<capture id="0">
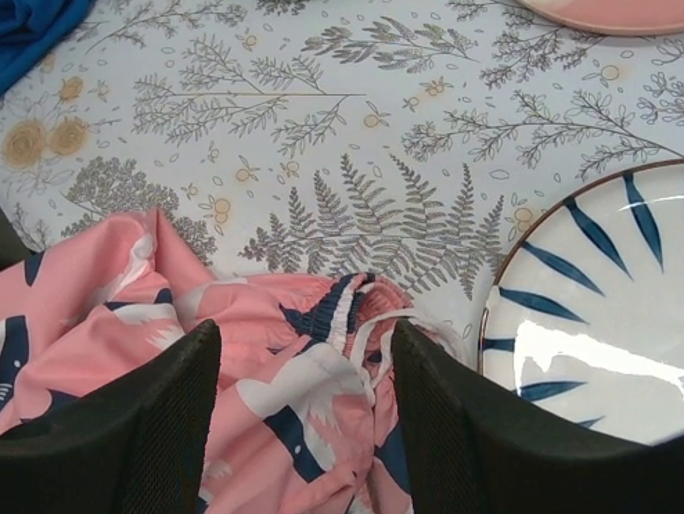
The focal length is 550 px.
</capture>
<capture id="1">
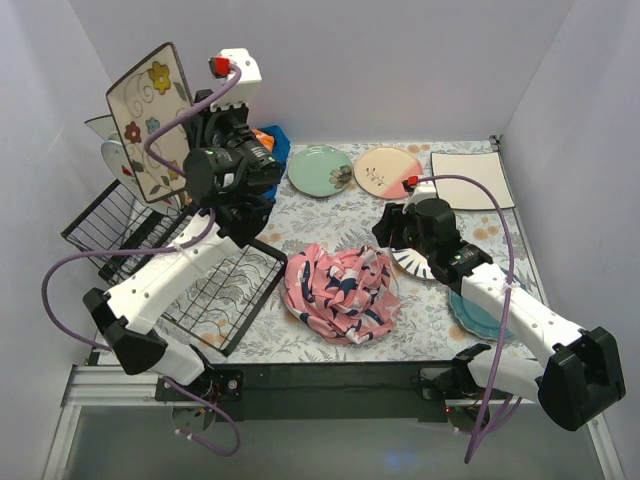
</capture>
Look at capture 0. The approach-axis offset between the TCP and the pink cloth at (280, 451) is one centimetre.
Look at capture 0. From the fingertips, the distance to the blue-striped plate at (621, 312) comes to twenty centimetres.
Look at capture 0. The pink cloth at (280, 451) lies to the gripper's left.
